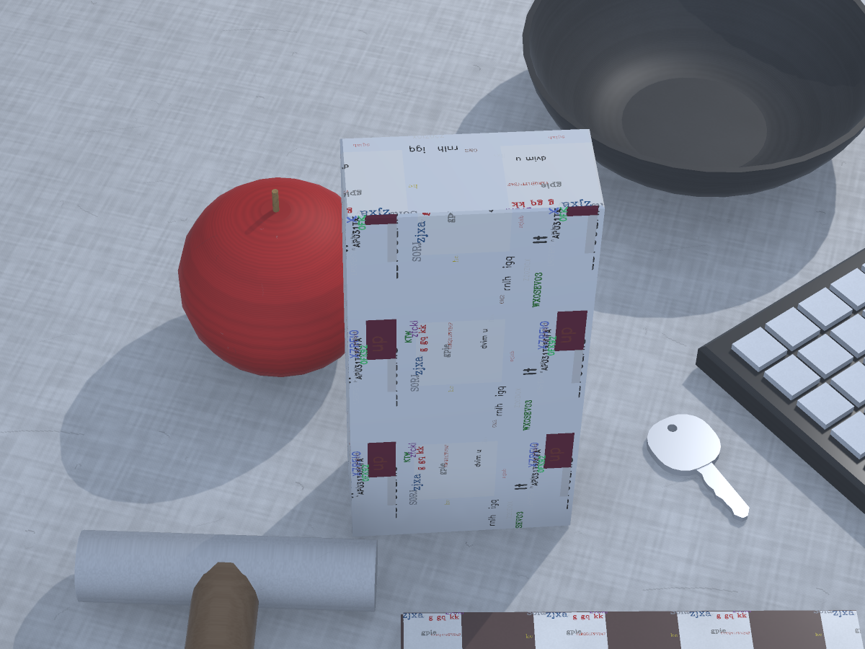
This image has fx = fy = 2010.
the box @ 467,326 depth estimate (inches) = 27.3
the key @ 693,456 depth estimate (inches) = 31.6
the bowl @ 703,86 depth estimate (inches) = 37.6
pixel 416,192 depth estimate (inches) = 25.9
